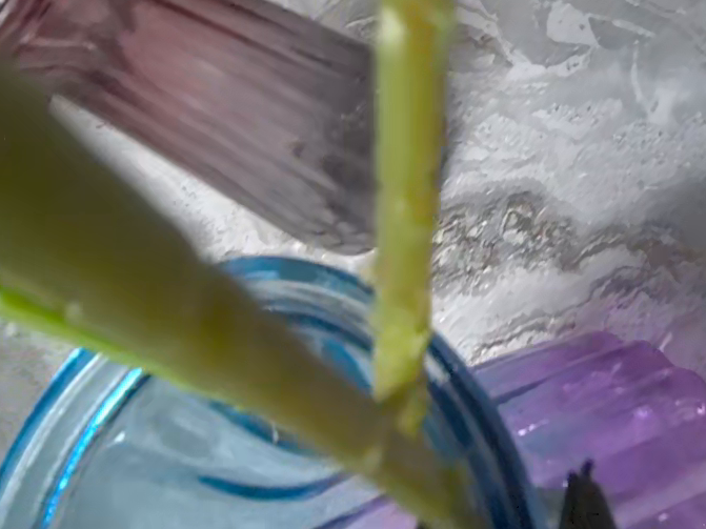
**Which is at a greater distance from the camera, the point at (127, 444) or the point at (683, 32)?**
The point at (683, 32)

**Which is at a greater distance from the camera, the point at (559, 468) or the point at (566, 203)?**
The point at (566, 203)

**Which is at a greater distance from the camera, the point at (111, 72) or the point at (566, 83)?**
The point at (566, 83)

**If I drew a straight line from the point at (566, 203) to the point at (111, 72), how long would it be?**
~19.8 centimetres

